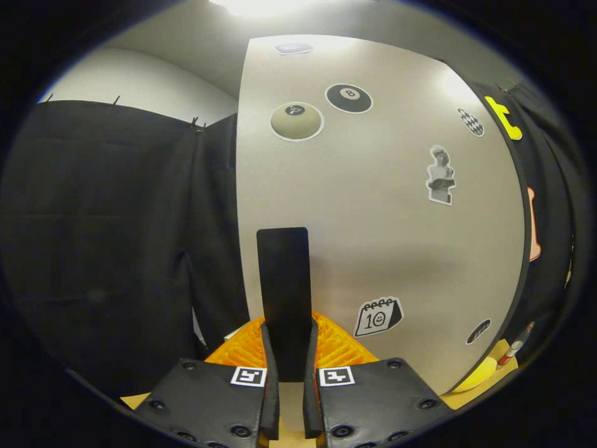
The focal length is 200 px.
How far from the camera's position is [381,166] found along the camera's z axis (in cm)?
15.0

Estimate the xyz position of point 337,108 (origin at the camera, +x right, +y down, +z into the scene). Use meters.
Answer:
(0.036, -0.121, 0.156)

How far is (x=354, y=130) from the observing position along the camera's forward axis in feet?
0.502

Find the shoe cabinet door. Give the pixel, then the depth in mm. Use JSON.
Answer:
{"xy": [377, 205], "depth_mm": 149}

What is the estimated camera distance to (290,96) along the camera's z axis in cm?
15.9

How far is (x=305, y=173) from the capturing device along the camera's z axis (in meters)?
0.153

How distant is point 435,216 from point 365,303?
3.98 inches

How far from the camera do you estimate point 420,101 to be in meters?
0.151

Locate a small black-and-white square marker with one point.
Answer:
(248,376)

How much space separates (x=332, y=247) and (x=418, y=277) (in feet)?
0.268

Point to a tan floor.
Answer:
(504,368)

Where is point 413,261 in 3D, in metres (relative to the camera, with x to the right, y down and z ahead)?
(0.094, 0.033, 0.144)

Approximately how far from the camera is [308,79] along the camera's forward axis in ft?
0.527

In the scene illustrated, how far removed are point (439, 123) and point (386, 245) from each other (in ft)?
0.534

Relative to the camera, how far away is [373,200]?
149 millimetres

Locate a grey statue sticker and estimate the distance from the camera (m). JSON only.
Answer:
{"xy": [440, 175], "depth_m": 0.146}

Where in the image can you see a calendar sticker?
[377,316]

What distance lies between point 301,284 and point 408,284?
0.095 m

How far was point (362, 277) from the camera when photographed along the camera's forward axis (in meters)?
0.146

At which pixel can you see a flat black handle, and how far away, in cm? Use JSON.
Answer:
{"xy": [283, 292], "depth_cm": 11.6}
